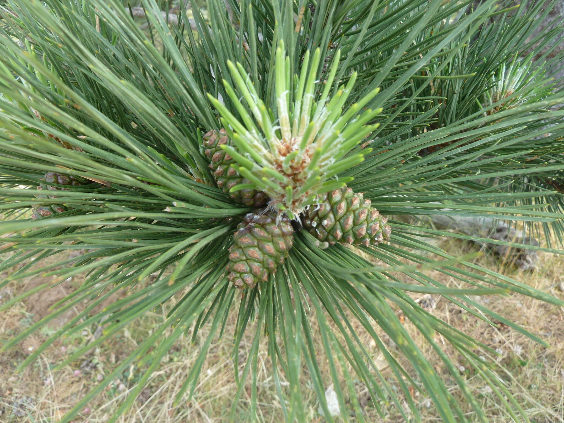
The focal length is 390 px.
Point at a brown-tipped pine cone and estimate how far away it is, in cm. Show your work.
Pixel: (346, 219)
Edge pixels: (306, 211), (390, 228)
Apparent size = sqrt((390 - 306)^2 + (228 - 211)^2) = 86 px
Physical size ≈ 4.5 cm
Depth = focal length * physical size / apparent size = 390 * 4.5 / 86 = 20.4 cm
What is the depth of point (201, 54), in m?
0.246
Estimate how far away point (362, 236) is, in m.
0.202
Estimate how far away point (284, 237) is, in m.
0.204
